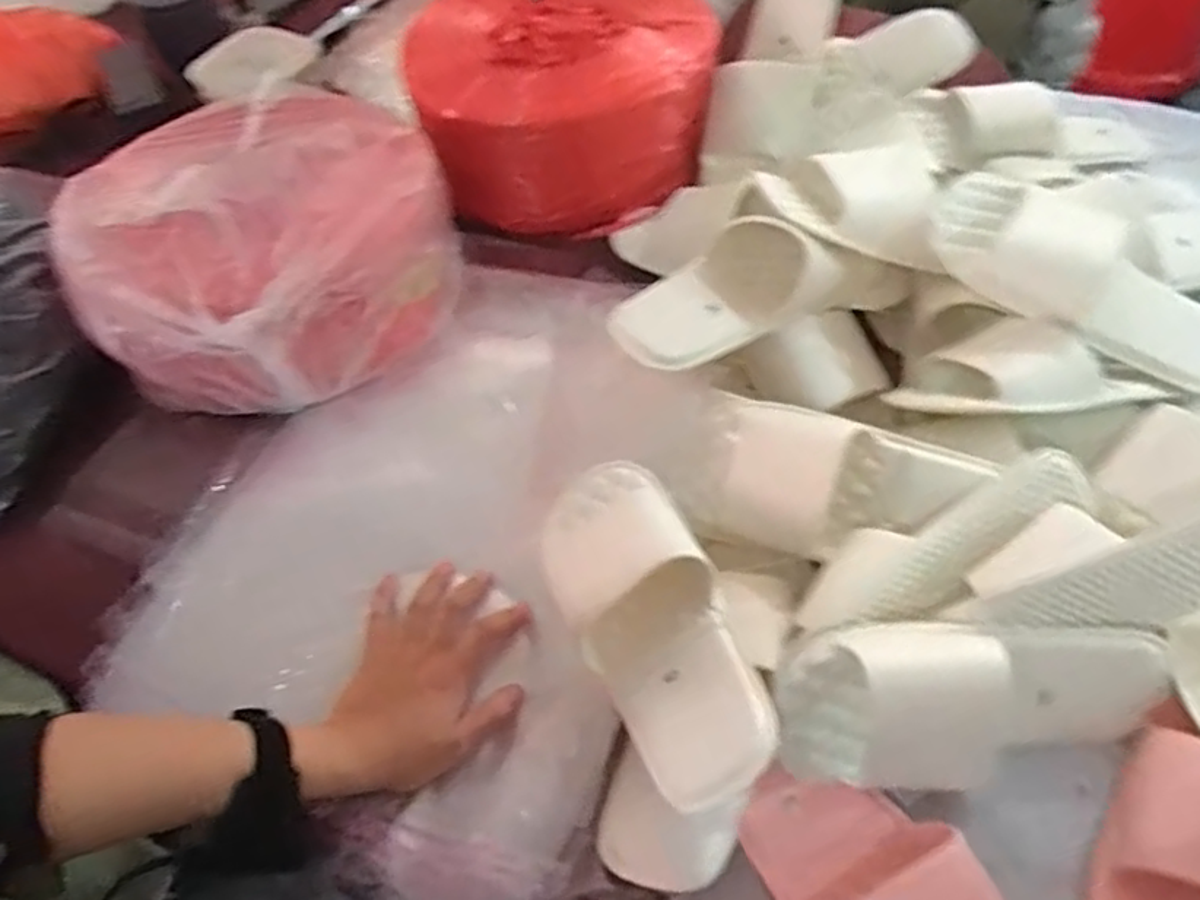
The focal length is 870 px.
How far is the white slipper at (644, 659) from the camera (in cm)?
54.0
